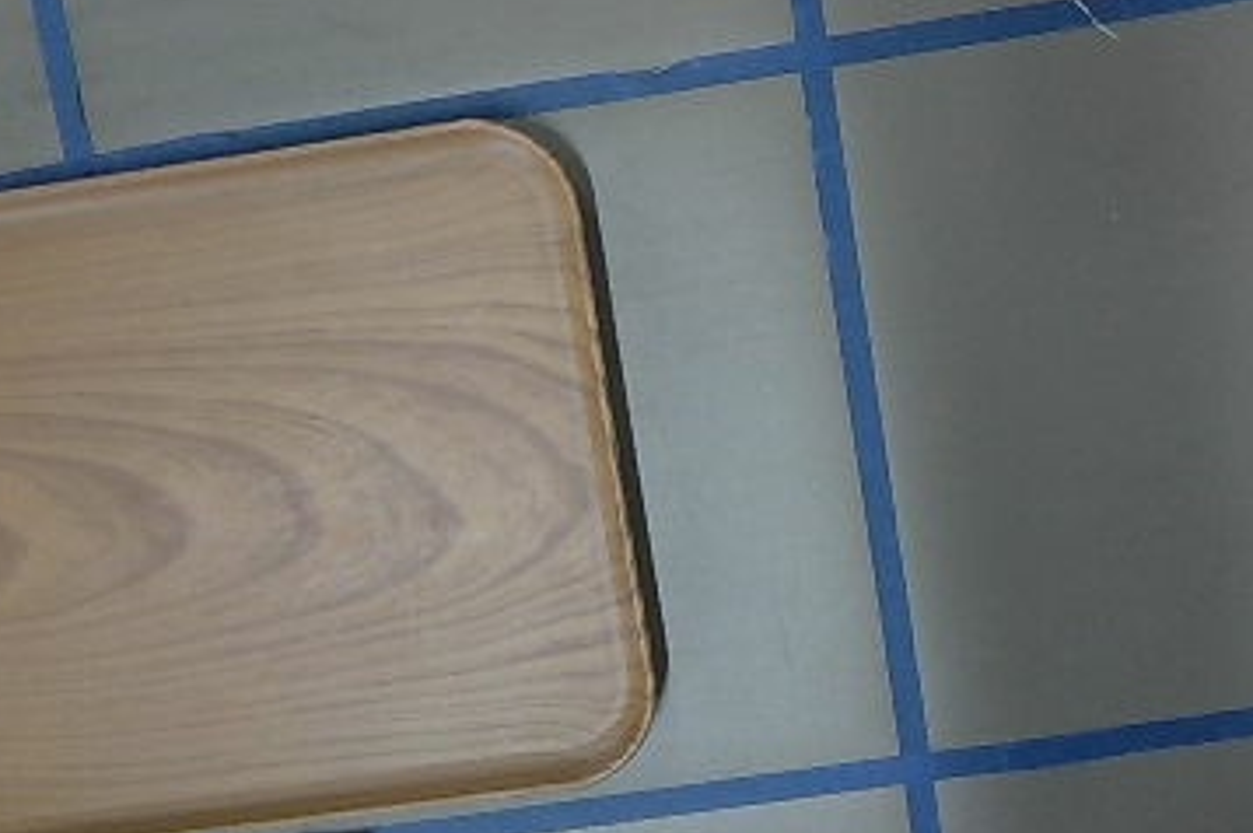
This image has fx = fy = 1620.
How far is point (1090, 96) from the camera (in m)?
0.519
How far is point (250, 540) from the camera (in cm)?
54.3
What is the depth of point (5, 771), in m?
0.556
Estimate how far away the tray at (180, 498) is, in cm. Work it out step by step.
Real size: about 22.4 cm
Opposite edges: (109, 180), (209, 830)
Apparent size = sqrt((209 - 109)^2 + (830 - 180)^2) = 658 px
Distance = focal length * real size / apparent size = 1620 * 22.4 / 658 = 55.1 cm
